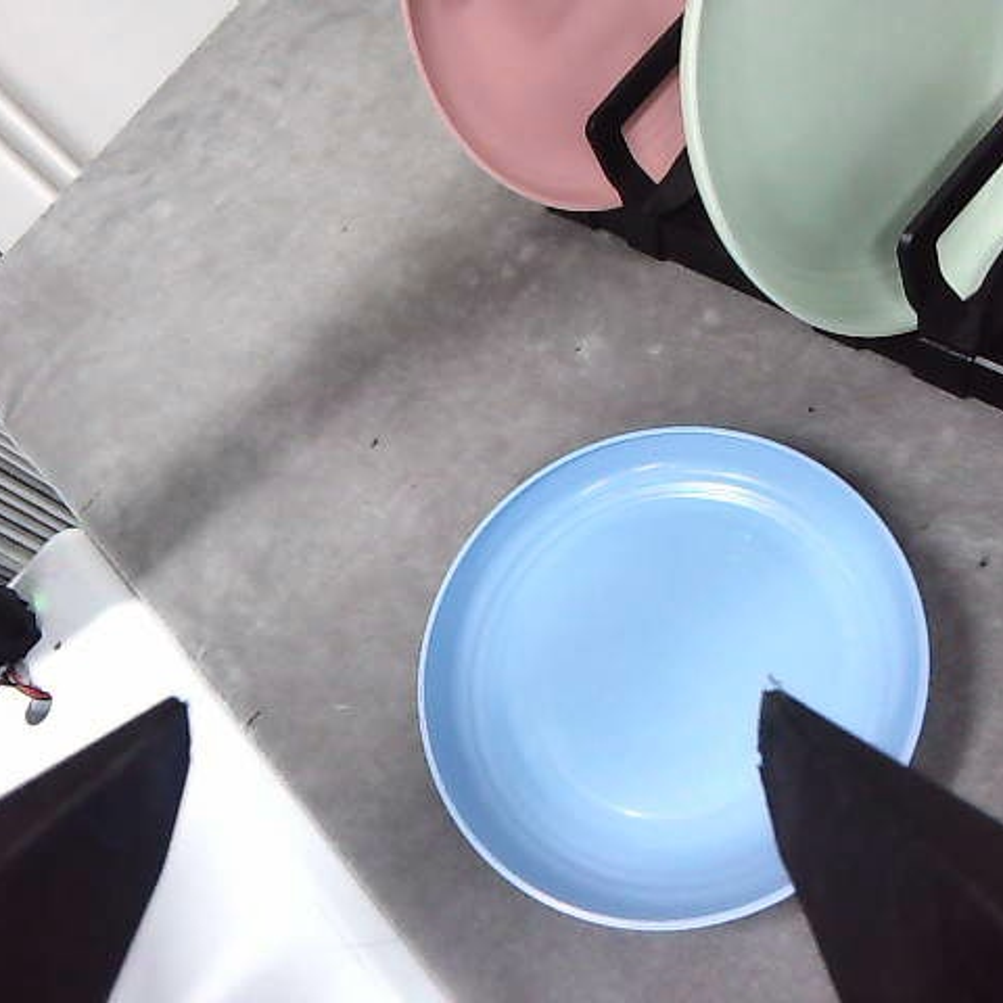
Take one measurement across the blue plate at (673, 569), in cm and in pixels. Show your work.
Actual size: about 19.4 cm
Edge pixels: (495, 868), (837, 478)
Size in the image = sqrt((837 - 495)^2 + (868 - 478)^2) = 519 px
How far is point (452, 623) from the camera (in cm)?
41.2
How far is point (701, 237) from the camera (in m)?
0.456
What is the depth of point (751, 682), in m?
0.361
